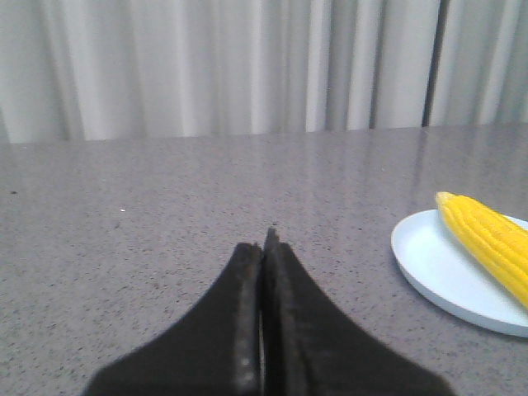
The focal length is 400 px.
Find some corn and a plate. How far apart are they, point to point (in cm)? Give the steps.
Corn: pixel (493, 239), depth: about 36.6 cm
Plate: pixel (435, 263), depth: about 39.4 cm
Gap in the image plane: about 4.9 cm
Depth gap = 39.4 - 36.6 = 2.8 cm
Total distance = sqrt(gap in the image plane^2 + depth gap^2) = sqrt(4.9^2 + 2.8^2) = 5.6 cm
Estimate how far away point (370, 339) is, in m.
0.071
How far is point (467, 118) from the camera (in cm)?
85.6
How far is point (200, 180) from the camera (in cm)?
58.2
